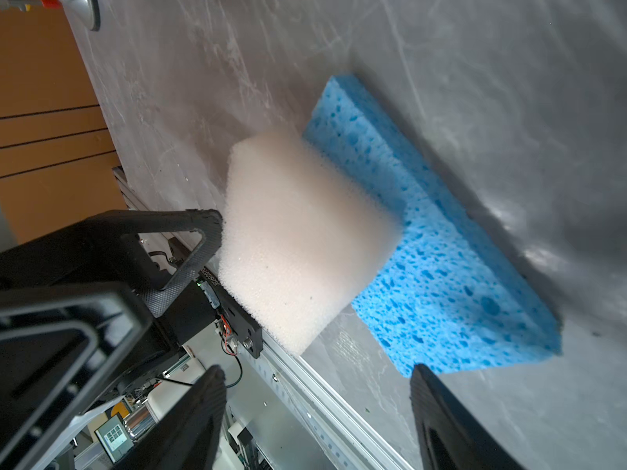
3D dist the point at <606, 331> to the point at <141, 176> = 18.1 inches
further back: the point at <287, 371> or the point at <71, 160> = the point at <71, 160>
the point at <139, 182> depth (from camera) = 15.7 inches
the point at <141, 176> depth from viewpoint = 14.8 inches
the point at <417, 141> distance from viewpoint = 4.0 inches
